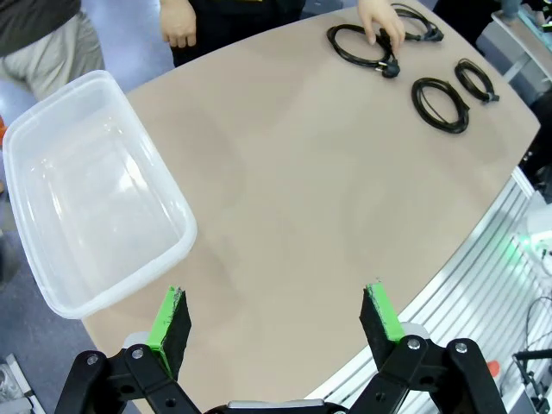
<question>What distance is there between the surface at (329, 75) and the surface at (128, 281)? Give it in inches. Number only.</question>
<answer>20.9</answer>
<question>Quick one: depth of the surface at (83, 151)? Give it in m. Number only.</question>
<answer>0.469</answer>
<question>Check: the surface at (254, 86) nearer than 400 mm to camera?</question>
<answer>No</answer>
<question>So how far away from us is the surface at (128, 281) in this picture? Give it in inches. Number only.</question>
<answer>12.0</answer>
